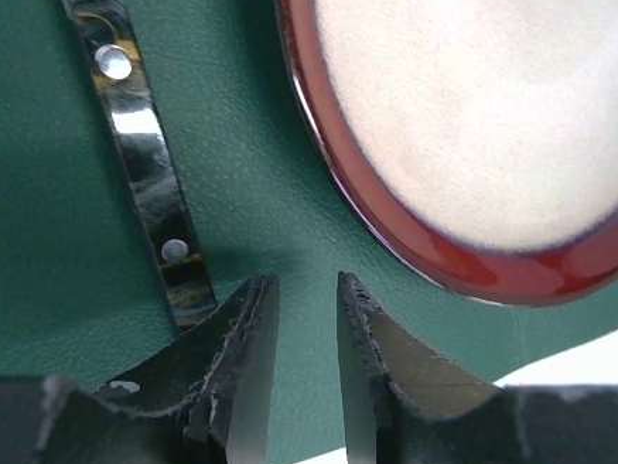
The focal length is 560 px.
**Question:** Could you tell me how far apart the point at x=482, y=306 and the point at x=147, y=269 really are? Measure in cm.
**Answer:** 12.0 cm

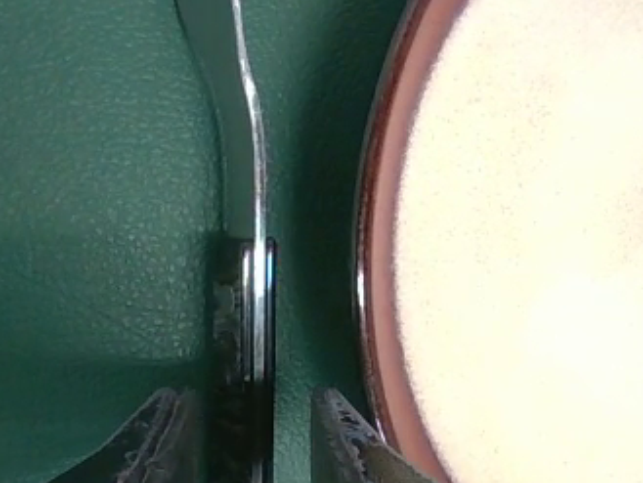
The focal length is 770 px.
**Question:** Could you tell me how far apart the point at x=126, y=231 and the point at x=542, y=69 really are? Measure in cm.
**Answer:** 9.8 cm

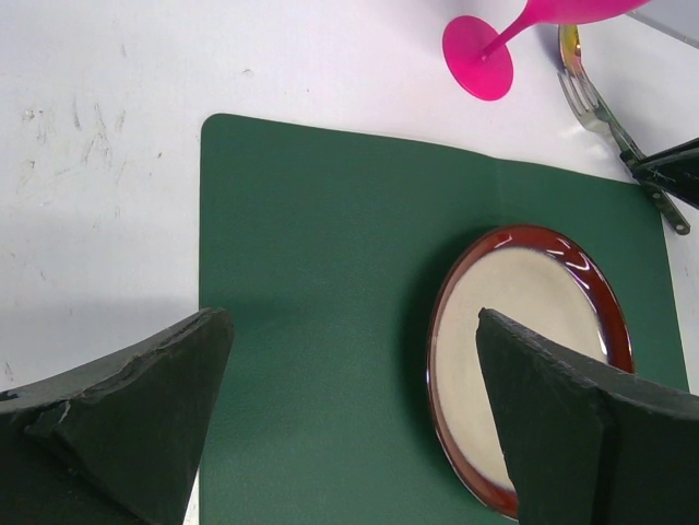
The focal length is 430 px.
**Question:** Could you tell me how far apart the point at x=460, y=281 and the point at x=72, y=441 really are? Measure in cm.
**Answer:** 25.5 cm

